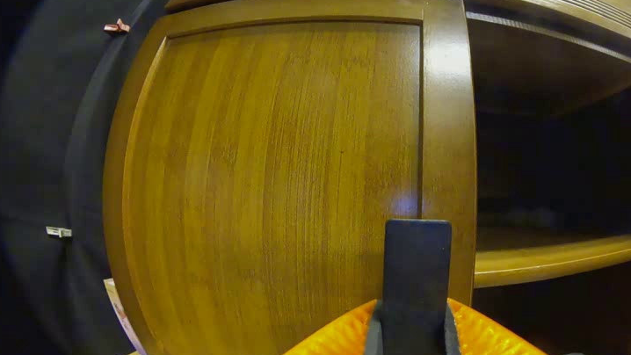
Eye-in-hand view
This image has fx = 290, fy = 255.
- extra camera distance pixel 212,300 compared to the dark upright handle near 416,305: 52 millimetres.
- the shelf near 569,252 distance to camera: 176 millimetres.
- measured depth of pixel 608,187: 228 millimetres.
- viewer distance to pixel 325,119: 149 millimetres.
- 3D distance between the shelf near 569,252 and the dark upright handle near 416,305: 207 millimetres.
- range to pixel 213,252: 156 millimetres.
